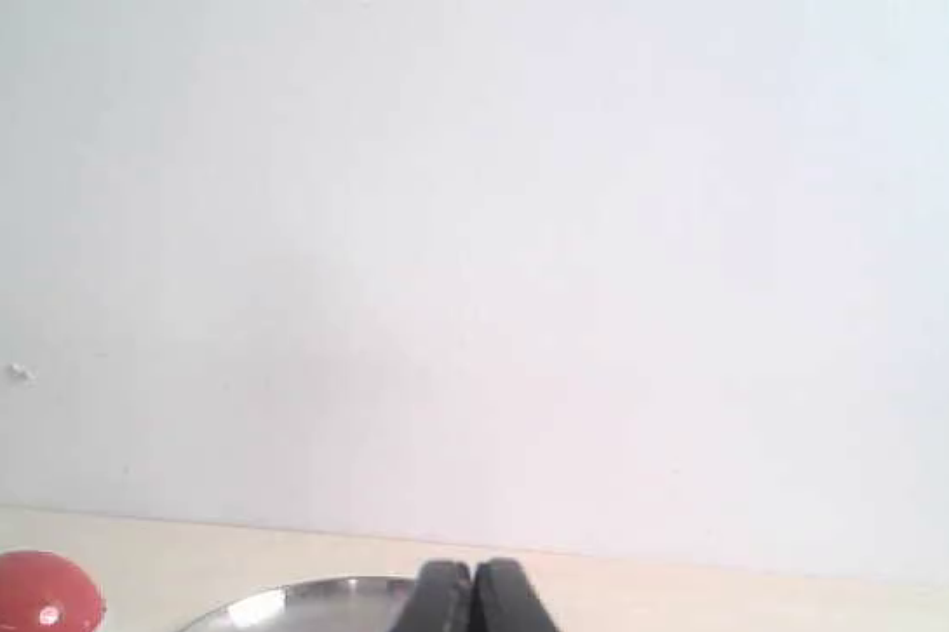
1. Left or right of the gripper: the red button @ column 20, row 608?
left
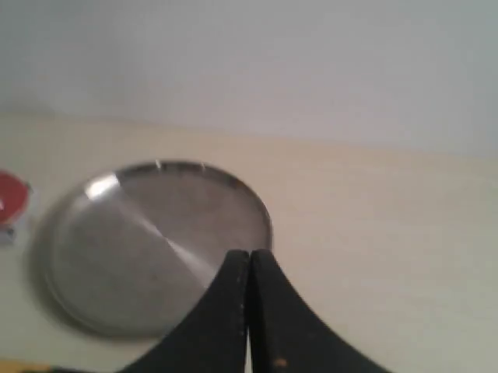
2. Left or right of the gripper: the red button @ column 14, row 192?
left
